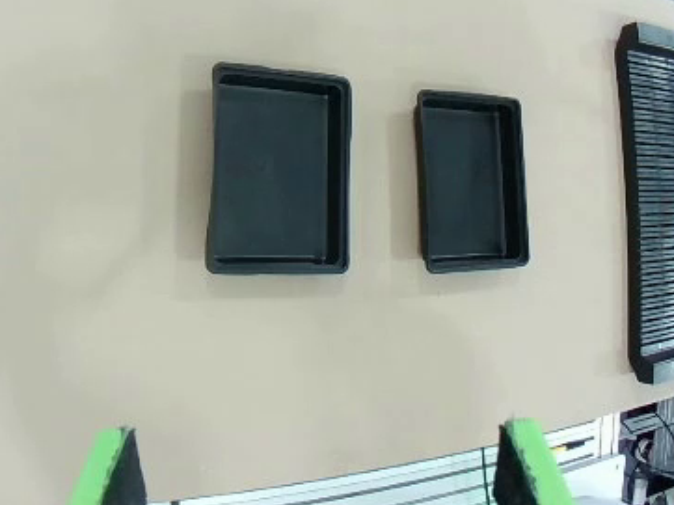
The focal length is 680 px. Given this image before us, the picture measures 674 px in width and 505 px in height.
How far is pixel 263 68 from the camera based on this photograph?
602 mm

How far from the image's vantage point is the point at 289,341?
0.647 m

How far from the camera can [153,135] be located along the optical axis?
58.7 cm

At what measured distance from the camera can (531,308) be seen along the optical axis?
0.774 metres

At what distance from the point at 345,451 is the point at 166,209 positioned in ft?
1.002

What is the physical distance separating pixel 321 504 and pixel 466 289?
334 millimetres

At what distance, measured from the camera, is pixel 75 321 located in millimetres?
561

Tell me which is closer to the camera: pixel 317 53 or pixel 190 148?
pixel 190 148

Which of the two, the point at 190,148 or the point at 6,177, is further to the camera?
the point at 190,148

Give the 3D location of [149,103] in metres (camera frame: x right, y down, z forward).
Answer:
(-0.170, -0.135, 0.584)

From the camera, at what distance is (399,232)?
696mm

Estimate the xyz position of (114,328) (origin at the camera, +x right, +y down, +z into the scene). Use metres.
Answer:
(-0.199, 0.069, 0.576)

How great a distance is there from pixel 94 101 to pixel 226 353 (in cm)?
26.2

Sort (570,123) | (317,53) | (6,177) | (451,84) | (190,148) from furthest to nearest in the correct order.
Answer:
(570,123)
(451,84)
(317,53)
(190,148)
(6,177)

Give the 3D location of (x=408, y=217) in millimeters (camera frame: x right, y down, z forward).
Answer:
(75, -37, 700)

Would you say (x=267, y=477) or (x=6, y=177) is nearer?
(x=6, y=177)

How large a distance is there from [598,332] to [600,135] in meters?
0.256

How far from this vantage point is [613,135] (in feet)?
2.724

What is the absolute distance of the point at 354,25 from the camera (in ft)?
2.195

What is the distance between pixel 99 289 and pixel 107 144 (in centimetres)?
13.0

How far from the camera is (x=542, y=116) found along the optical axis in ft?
2.546

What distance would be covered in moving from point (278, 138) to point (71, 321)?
0.848 ft

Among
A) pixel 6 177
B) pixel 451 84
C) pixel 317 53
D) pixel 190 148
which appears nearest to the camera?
pixel 6 177
